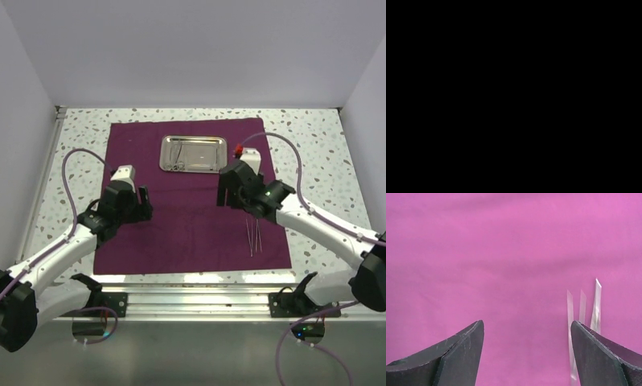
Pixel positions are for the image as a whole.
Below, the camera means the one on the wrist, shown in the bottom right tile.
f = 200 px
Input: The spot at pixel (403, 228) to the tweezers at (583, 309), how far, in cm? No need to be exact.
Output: 26
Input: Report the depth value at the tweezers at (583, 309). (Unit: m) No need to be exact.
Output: 0.25
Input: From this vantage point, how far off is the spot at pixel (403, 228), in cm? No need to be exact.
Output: 28
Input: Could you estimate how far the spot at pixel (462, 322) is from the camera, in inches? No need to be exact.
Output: 11
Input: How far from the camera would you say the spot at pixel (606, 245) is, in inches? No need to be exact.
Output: 9
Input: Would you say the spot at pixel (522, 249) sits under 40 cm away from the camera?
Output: yes
